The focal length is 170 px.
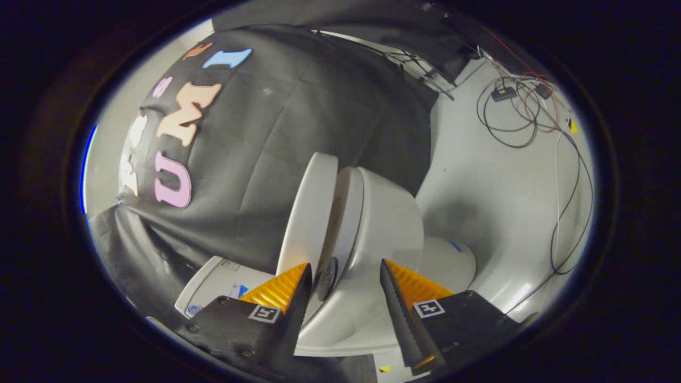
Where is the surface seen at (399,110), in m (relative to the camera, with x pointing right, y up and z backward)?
(0.237, 0.440, -0.644)

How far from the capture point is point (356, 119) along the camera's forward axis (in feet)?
2.047

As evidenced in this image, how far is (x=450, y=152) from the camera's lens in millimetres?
622

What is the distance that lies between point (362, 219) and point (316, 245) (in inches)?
2.29

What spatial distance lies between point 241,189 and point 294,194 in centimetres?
24.7

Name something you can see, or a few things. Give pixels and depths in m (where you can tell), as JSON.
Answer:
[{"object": "black cloth wall", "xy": [298, 123], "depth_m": 0.607}, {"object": "floor", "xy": [479, 175], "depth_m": 0.428}, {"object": "toilet lid", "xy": [310, 213]}, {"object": "seat", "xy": [346, 213]}]

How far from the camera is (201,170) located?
613 millimetres

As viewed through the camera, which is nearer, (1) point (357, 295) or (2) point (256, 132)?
(1) point (357, 295)

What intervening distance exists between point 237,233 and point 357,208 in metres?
0.788

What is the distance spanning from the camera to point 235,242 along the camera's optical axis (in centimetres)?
73.8

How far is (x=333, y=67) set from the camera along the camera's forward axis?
0.543 m

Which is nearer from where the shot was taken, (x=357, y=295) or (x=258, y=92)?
(x=357, y=295)

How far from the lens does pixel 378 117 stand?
0.633 meters

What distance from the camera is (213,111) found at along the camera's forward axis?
1.744 ft

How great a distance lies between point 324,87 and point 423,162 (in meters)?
0.561

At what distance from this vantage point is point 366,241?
0.561 feet

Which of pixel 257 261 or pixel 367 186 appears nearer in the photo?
pixel 367 186

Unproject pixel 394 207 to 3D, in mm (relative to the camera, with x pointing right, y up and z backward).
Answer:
(60, -13, -204)
